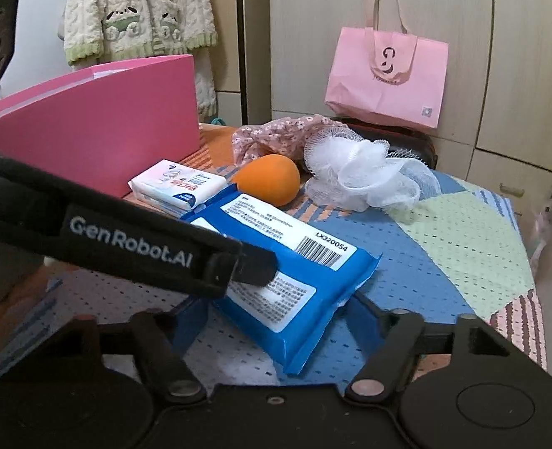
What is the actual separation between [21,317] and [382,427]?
204 mm

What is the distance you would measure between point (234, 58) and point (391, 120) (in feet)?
2.294

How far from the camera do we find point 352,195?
205 millimetres

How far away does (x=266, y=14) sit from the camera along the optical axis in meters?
0.972

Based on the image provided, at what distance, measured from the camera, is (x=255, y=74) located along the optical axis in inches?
42.54

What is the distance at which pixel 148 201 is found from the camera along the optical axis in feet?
0.794

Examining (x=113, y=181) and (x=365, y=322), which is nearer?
(x=365, y=322)

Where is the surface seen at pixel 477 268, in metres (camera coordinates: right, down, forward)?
(0.138, 0.030, 0.179)

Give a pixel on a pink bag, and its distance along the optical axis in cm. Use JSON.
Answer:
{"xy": [389, 80], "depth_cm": 72.1}

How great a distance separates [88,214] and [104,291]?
0.130 m

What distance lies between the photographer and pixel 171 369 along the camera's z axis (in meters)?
0.062

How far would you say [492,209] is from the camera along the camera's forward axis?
0.245 m

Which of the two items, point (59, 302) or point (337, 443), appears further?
point (59, 302)

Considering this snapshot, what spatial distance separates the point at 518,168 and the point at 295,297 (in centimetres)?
103.0

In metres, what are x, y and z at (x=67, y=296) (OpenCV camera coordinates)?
(-0.132, 0.045, 0.160)

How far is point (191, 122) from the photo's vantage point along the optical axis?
0.317 metres

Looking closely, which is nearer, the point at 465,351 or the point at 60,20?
the point at 465,351

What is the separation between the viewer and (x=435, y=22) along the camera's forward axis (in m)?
0.666
